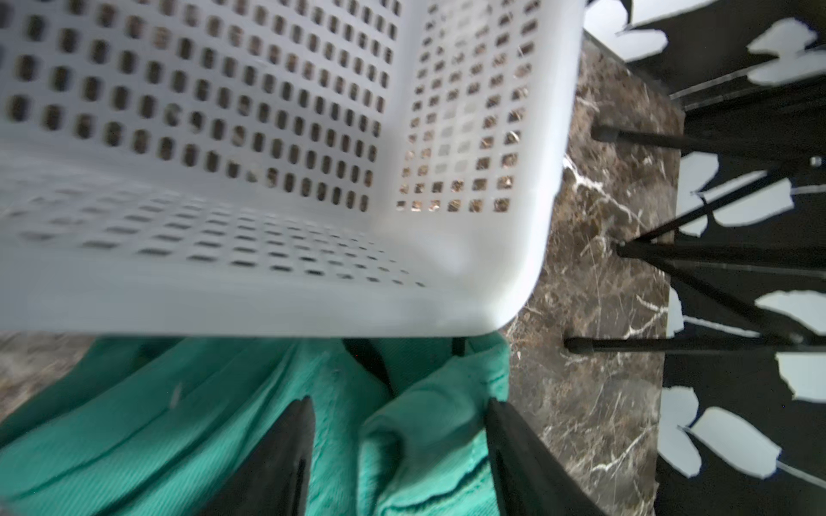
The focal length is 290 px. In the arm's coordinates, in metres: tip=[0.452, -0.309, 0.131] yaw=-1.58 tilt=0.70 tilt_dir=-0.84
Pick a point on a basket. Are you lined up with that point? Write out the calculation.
Basket: pixel (267, 304)
Where the gripper would land if lowered vertically: (320, 333)
Offset right in the picture ≈ -0.041 m
Offset up in the picture ≈ 0.038 m
Picture right, in the arm's axes = (cos(yaw), sin(yaw)) = (cos(-1.58), sin(-1.58)) = (-0.009, -1.000)
Picture up, in the arm's axes = (-sin(yaw), cos(yaw)) = (1.000, -0.009)
Move = offset right × picture right + offset up × picture up = -0.041 × (-0.009, -1.000) + 0.038 × (1.000, -0.009) = (0.038, 0.041) m
Target = tip + move = (0.452, -0.309) + (0.038, 0.041) = (0.490, -0.268) m
Distance to move = √(0.038² + 0.041²) = 0.056 m
Lined up (within 0.02 m)? 0.056 ≥ 0.02, so no
